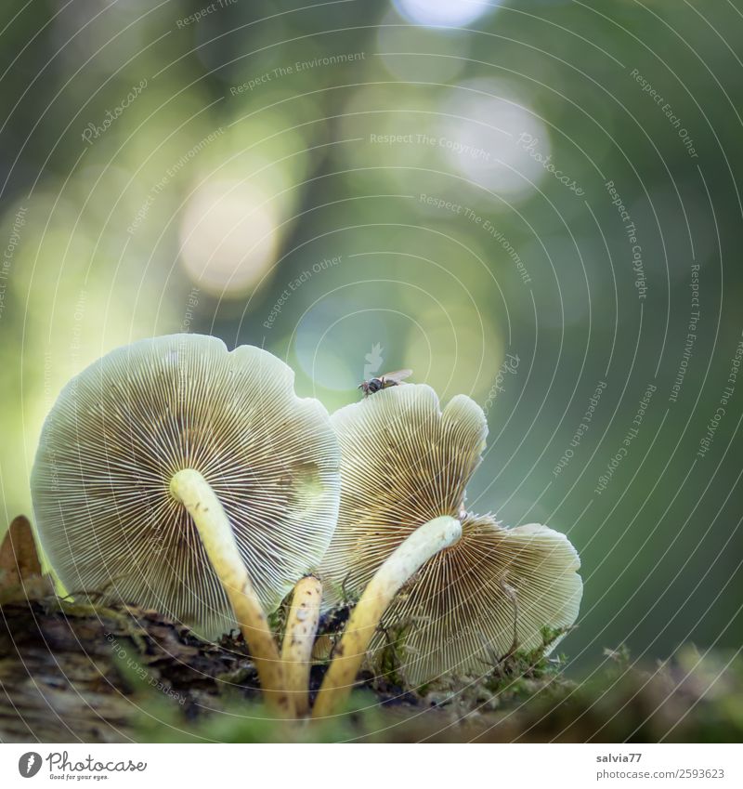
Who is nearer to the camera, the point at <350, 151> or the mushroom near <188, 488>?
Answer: The mushroom near <188, 488>.
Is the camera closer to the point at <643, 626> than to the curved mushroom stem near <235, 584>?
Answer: No.
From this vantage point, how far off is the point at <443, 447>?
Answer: Approx. 15.2 cm.
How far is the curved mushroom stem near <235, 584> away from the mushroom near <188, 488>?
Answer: Approx. 1.7 cm.
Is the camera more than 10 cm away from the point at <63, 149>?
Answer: Yes.
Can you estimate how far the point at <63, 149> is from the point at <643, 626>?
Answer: Approx. 15.0 cm.
